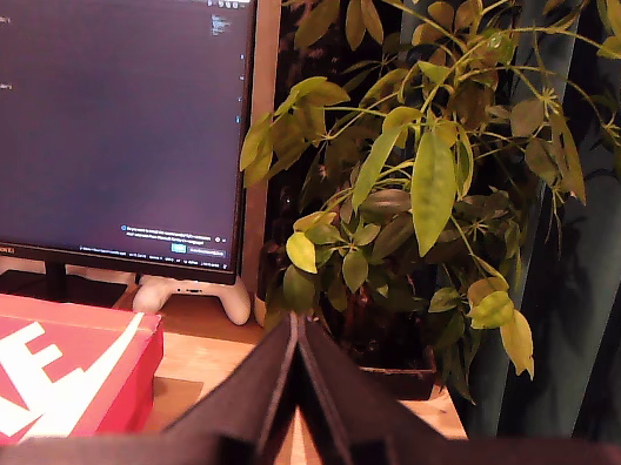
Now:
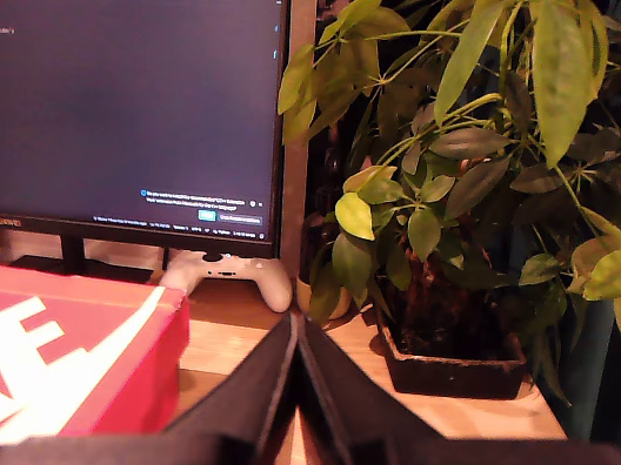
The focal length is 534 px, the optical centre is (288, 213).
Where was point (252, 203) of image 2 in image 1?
[217, 239]
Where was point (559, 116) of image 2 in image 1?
[429, 219]
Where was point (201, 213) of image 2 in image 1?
[174, 246]
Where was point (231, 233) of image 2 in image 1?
[198, 263]
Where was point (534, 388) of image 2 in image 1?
[444, 391]
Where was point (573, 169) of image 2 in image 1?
[470, 224]
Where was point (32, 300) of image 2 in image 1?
[33, 324]
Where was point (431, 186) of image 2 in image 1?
[362, 232]
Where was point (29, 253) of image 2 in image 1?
[13, 267]
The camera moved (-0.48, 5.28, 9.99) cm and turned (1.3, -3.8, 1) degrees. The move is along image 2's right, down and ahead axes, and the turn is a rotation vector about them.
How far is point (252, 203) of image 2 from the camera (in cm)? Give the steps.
Match in image 1: (217, 239)
Lens distortion: small
Without the rotation = (217, 239) rotated by (-1.3, 3.8, -1) degrees = (253, 252)
Shift in y = 252 - 203 = 49 px
Pixels from centre = 252 - 213 = 39 px
Depth = (focal length · move down - pixels from centre · move ahead) / shift = (534 · 5.28 - 39 · 9.99) / 49 = (2819.52 - 389.61) / 49 = 2429.91 / 49 = 49.6 cm
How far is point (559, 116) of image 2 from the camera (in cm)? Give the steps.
Match in image 1: (429, 219)
Lens distortion: small
Without the rotation = (429, 219) rotated by (-1.3, 3.8, -1) degrees = (468, 229)
Shift in y = 229 - 116 = 113 px
Pixels from centre = 229 - 213 = 16 px
Depth = (focal length · move down - pixels from centre · move ahead) / shift = (534 · 5.28 - 16 · 9.99) / 113 = (2819.52 - 159.84) / 113 = 2659.68 / 113 = 23.5 cm
